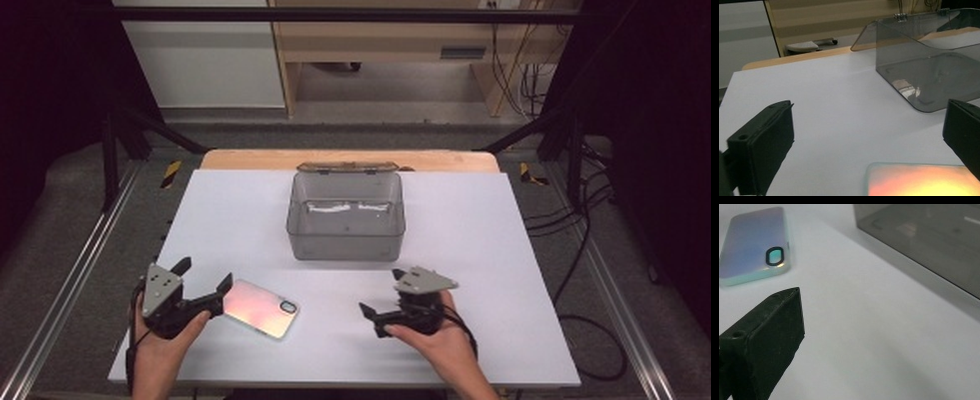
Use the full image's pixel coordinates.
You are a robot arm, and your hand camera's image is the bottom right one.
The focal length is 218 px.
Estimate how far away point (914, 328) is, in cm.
17.9
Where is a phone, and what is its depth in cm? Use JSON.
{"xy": [753, 245], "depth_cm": 25.7}
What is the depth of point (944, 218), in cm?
18.3
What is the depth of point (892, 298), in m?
0.203
